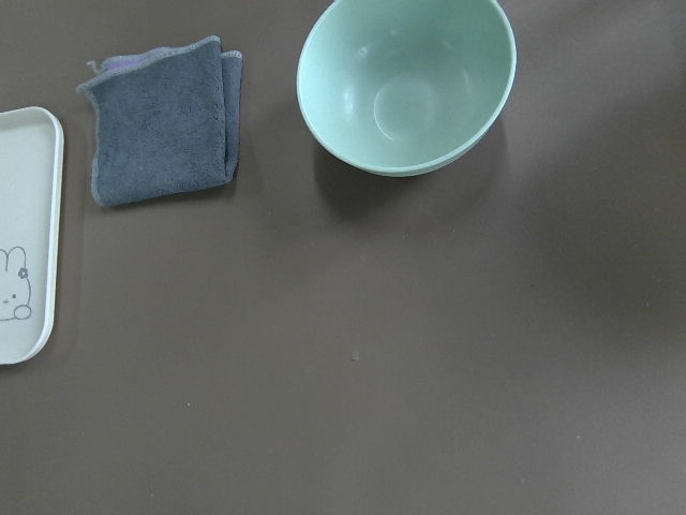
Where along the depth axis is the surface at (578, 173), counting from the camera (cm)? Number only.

32.0

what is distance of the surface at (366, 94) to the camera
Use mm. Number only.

350

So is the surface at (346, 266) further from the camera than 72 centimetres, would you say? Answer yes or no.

no

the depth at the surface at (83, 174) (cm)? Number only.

42.5

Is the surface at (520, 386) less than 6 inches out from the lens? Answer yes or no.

no

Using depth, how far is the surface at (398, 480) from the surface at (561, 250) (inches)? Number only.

7.1

